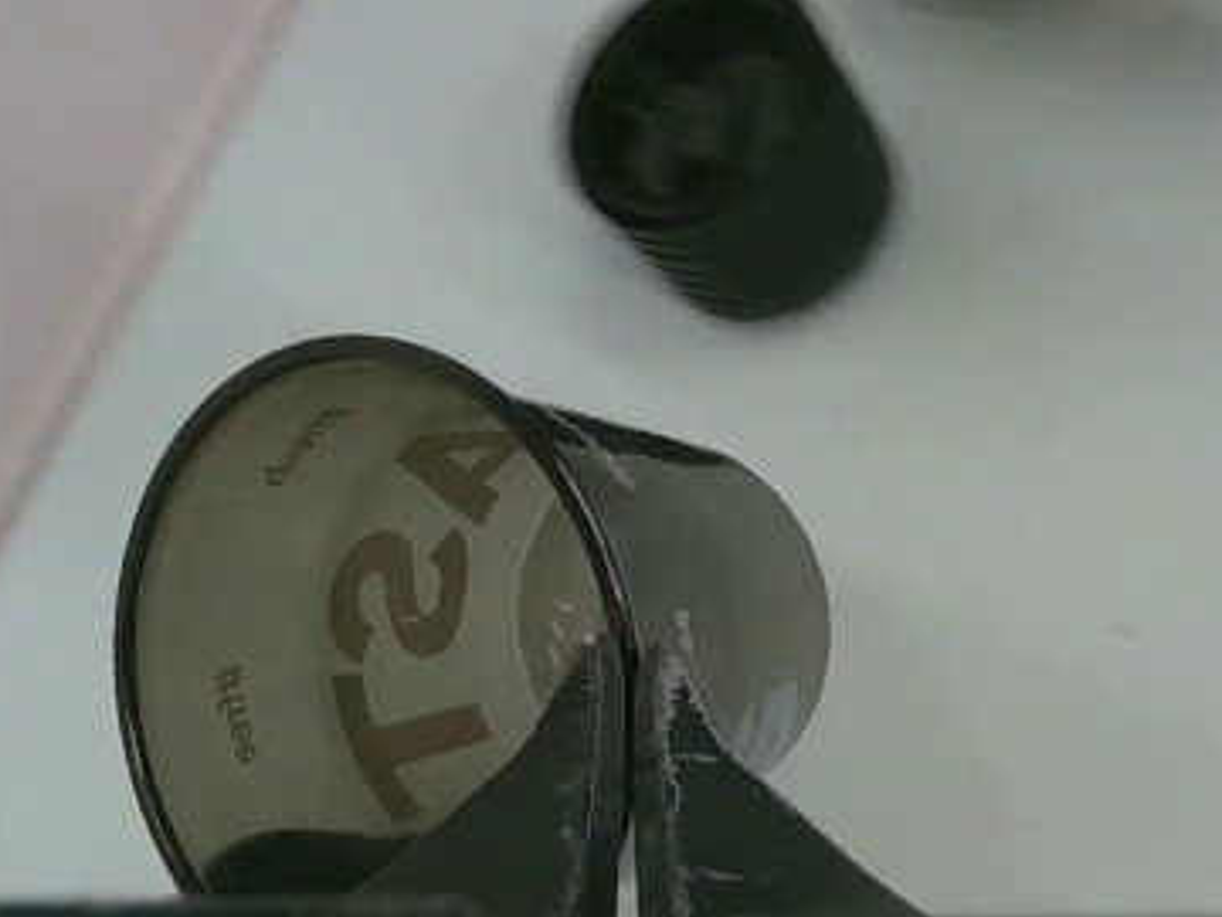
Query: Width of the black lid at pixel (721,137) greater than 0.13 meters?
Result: Nope
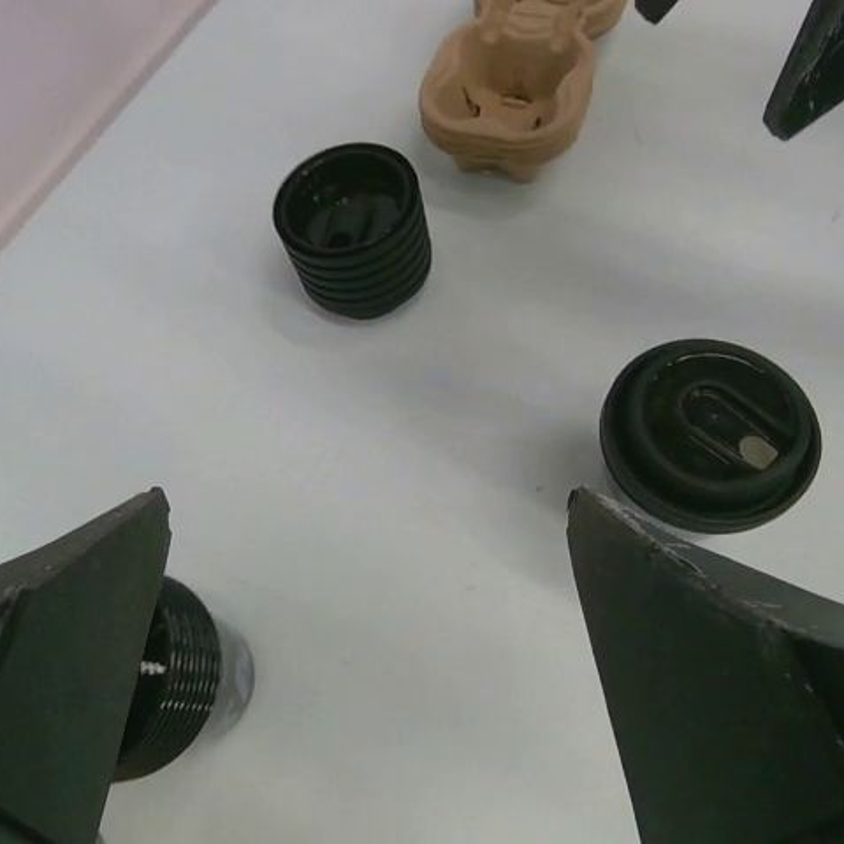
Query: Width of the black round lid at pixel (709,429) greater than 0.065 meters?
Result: Yep
